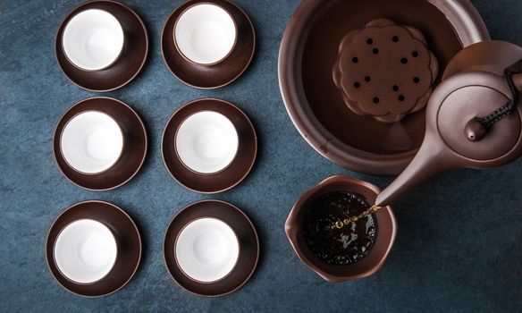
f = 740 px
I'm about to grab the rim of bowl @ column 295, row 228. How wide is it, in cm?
9.4 centimetres
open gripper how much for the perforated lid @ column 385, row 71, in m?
0.086 metres
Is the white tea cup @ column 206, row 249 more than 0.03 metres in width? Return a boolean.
True
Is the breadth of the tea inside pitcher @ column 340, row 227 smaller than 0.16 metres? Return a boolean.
True
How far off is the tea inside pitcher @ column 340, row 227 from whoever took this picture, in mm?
678 millimetres
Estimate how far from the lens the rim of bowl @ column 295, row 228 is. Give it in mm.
647 millimetres
